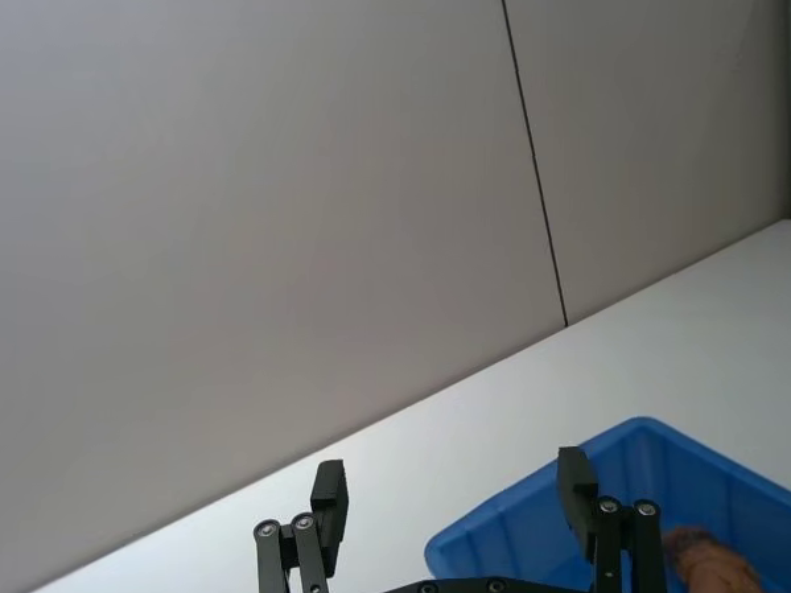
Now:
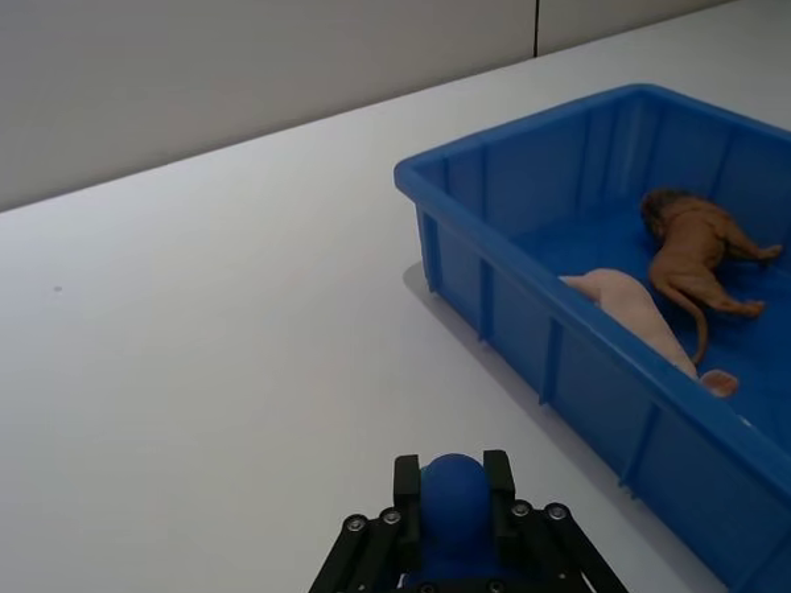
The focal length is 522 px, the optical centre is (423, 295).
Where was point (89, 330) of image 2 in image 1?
out of view
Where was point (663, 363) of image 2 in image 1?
out of view
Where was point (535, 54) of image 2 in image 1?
[566, 323]
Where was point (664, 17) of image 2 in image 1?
[684, 262]
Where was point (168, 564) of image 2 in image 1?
out of view
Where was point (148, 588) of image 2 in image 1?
out of view
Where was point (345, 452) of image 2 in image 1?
out of view
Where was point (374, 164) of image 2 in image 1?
[425, 474]
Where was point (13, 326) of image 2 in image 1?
out of view
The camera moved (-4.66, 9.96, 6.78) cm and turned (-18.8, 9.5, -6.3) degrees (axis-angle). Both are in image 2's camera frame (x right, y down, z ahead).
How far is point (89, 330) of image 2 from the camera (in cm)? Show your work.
Match in image 1: out of view, so can't triangulate
Depth ≈ 27.2 cm
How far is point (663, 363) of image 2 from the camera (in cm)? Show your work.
Match in image 1: out of view, so can't triangulate
Depth ≈ 15.1 cm
